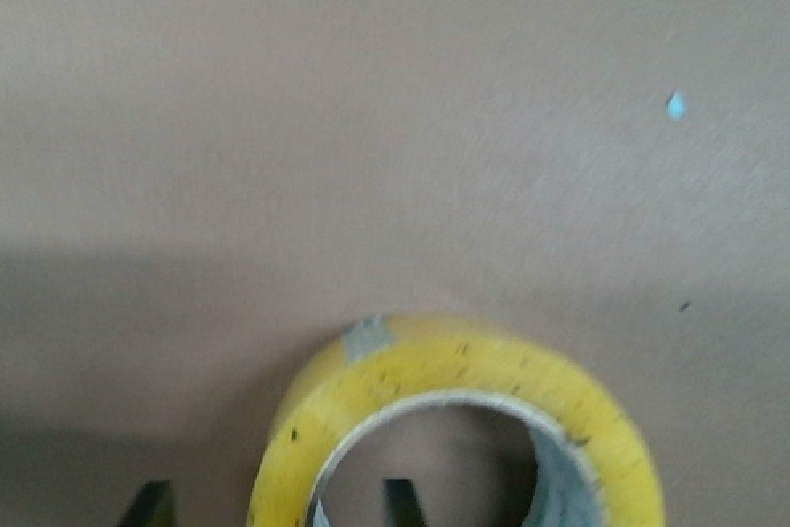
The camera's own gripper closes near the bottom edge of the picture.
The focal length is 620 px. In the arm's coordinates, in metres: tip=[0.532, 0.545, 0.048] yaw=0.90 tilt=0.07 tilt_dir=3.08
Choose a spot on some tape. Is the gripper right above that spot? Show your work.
Tape: at (477, 373)
Spot straight below the gripper: (279, 506)
Gap right in the picture ≈ 0.052 m
Gap up in the picture ≈ 0.036 m
Picture right, in the arm's axes = (cos(yaw), sin(yaw)) = (cos(0.90), sin(0.90)) = (0.622, 0.783)
Picture up, in the arm's axes = (-sin(yaw), cos(yaw)) = (-0.783, 0.622)
Move = gap right * picture right + gap up * picture up = 0.052 * (0.622, 0.783) + 0.036 * (-0.783, 0.622) = (0.004, 0.063) m
Goal = tip + move = (0.532, 0.545) + (0.004, 0.063) = (0.536, 0.608) m
Length of the move = sqrt(0.004^2 + 0.063^2) = 0.063 m
Lined up (within 0.02 m)? 0.063 >= 0.02, so no
